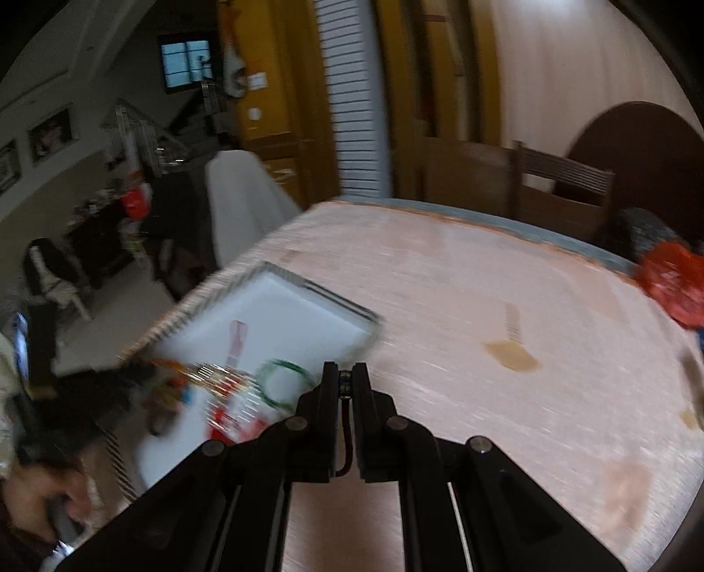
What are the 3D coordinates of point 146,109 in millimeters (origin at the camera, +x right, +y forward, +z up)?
(-3047, 2573, 3015)

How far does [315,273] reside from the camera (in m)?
0.436

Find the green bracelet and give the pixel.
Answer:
[282,381]

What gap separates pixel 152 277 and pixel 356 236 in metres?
2.544

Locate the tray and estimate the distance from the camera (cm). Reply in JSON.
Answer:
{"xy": [282, 299], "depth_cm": 38.7}

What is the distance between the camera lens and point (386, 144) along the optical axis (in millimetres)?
1056

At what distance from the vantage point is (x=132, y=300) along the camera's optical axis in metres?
1.971

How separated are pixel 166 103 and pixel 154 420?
16.277ft

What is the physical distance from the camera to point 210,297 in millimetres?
363

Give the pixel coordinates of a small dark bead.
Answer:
(346, 383)

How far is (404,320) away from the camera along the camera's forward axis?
0.333 meters

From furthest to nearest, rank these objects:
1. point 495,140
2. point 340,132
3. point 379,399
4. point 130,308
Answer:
1. point 130,308
2. point 340,132
3. point 495,140
4. point 379,399

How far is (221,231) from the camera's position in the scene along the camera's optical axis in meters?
0.871

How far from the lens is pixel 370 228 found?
1.768ft

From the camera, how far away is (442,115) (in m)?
0.772

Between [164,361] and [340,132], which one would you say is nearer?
[164,361]

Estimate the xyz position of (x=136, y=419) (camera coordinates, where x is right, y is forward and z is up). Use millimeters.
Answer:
(-255, 241, -149)

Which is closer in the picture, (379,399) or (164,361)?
(379,399)

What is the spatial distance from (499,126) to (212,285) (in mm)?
1026

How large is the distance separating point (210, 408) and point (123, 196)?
3.033 meters
